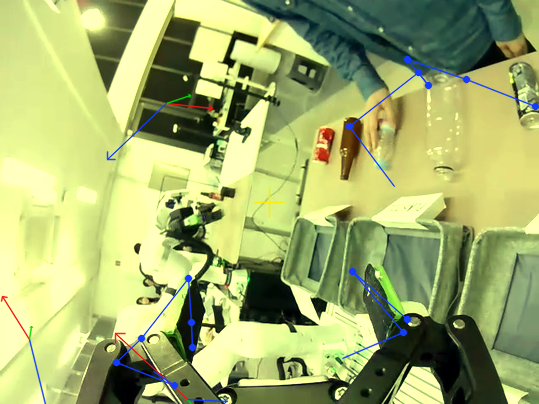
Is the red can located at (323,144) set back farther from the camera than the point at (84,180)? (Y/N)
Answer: N.
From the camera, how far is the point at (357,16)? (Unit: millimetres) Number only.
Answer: 556
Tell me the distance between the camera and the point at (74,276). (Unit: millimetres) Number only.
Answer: 3288
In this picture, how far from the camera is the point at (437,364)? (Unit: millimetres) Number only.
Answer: 88
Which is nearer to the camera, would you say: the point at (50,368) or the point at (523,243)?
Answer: point at (523,243)
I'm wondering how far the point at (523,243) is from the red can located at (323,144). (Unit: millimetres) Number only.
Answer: 768
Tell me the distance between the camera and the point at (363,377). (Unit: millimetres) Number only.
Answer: 76
